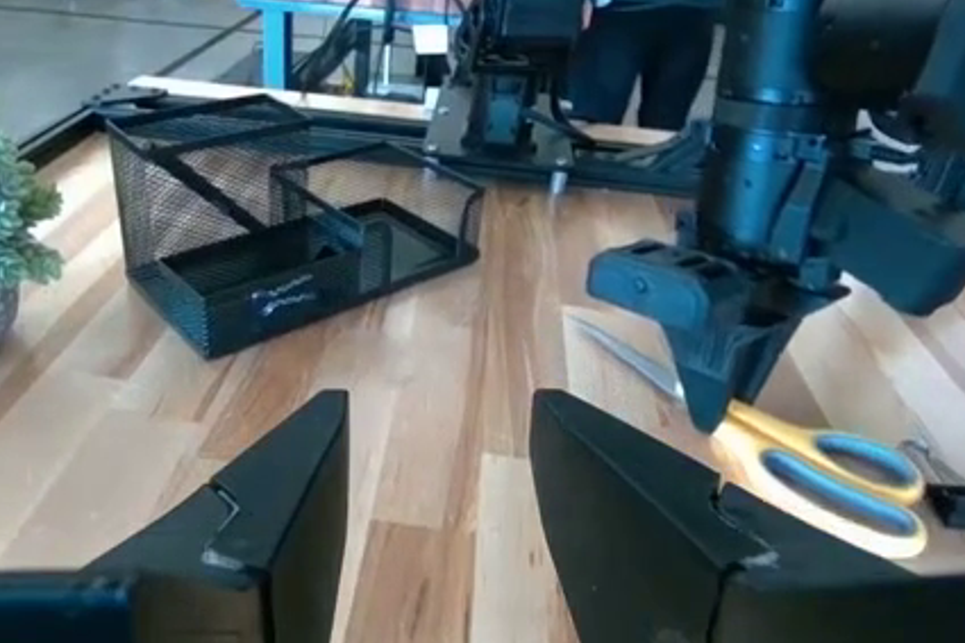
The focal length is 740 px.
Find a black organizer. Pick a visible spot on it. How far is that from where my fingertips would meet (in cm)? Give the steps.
Where the fingertips would meet: pixel (454, 428), depth ~ 11.0 cm
Black organizer: pixel (282, 232), depth ~ 45.6 cm
Forward = object depth - fingertip depth = 45.6 - 11.0 = 34.6 cm
Right of the fingertips ~ -7.4 cm
Down from the fingertips ~ -6.0 cm
Straight-line distance = sqrt(forward**2 + right**2 + down**2) = sqrt(34.6**2 + (-7.4)**2 + (-6.0)**2) = 35.9 cm
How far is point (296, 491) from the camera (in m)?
0.071
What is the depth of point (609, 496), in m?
0.079
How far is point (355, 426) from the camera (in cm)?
35.2
